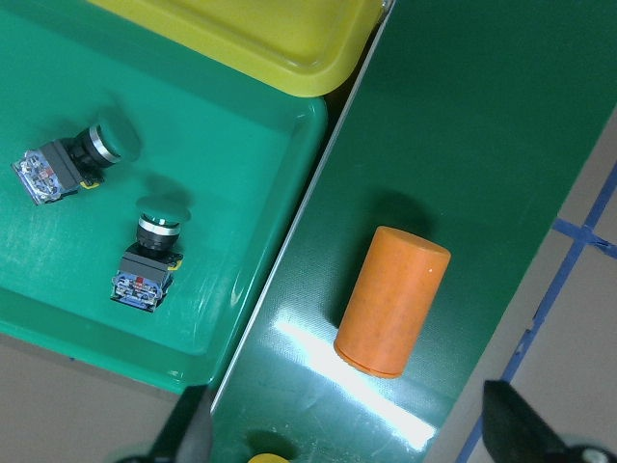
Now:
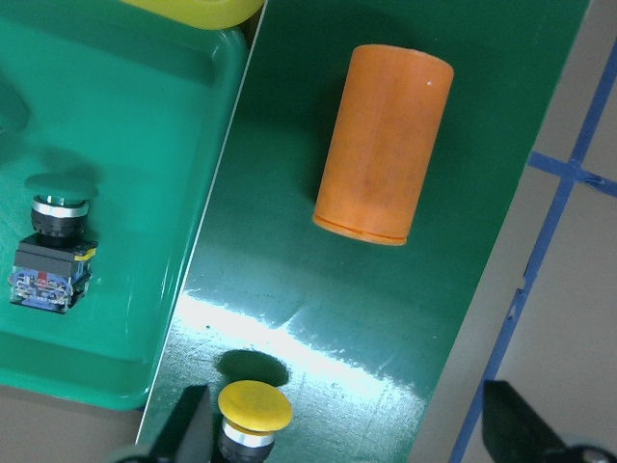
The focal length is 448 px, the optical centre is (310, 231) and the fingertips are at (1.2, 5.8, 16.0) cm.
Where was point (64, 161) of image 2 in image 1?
[164, 186]
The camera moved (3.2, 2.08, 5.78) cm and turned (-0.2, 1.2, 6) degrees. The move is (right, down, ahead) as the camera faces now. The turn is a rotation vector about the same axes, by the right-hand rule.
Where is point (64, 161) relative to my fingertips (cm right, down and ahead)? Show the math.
In image 1: (164, 186)
Lens distortion: small
Corrected for the turn = (164, 186) rotated by (0.2, -1.2, -6) degrees = (149, 200)
Disparity in x = 149 - 64 = 85 px
Pixels from centre = 149 - 310 = -161 px
Depth = (focal length * move right - pixels from centre * move ahead) / disparity = (448 * 3.2 - (-161) * 5.78) / 85 = (1433.6 - (-930.58)) / 85 = 2364.18 / 85 = 27.8 cm
Right of the camera = (x - centre x) * depth / focal length = (64 - 310) * 27.8 / 448 = -15.3 cm
Down from the camera = (y - centre y) * depth / focal length = (161 - 231) * 27.8 / 448 = -4.3 cm
From the fingertips = (right, down, depth) - fingertips = (-15.3, -4.3, 27.8) - (1.2, 5.8, 16.0) = (-16.5, -10.1, 11.8) cm
Is that point where the fingertips would close? no
